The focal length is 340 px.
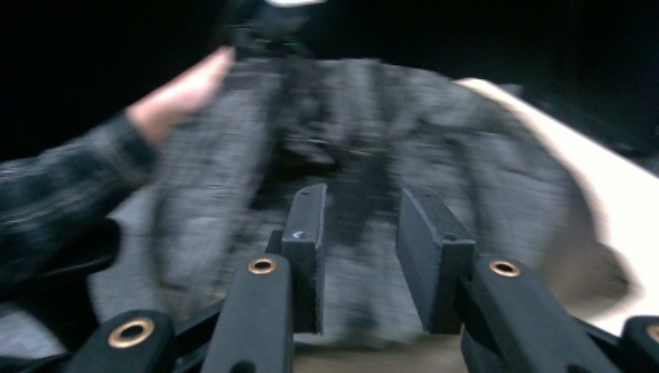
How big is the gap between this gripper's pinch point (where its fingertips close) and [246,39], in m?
0.26

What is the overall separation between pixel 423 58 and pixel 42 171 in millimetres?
1214

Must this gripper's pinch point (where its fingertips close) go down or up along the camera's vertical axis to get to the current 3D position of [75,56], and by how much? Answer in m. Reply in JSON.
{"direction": "up", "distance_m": 0.383}

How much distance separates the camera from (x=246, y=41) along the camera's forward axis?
30.9cm

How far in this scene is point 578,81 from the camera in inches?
55.13

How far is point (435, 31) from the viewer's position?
121.0cm

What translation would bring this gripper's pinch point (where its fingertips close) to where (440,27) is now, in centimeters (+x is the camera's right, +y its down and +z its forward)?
(39.5, -58.5, 109.2)

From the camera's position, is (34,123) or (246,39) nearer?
(246,39)

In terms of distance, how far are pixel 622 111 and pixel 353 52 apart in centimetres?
113.3

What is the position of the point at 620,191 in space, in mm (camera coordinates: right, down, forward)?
(364, 5, 415)

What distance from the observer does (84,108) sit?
104.4 cm

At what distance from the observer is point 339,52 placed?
1.14m

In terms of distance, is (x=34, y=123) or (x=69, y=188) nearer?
(x=69, y=188)

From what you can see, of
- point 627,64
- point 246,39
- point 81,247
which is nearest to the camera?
point 246,39

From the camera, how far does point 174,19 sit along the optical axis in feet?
3.18

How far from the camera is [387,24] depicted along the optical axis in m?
1.13

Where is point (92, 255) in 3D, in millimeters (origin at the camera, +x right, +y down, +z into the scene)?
(-290, 84, 411)

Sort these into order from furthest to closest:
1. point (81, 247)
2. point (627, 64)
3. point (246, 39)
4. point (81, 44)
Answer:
point (627, 64), point (81, 44), point (81, 247), point (246, 39)

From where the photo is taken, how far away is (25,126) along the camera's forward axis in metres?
1.02

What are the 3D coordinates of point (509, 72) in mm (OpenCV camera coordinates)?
(791, -505, 1465)

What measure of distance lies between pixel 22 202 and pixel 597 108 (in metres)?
1.83

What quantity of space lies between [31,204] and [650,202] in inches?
27.41

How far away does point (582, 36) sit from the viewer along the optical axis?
4.287ft

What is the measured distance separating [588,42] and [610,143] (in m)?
0.46

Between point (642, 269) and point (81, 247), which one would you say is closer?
point (642, 269)

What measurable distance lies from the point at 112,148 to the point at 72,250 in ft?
0.52

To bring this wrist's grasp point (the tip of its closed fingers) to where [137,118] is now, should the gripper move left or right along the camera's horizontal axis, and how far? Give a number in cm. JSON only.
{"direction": "left", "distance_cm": 21.4}
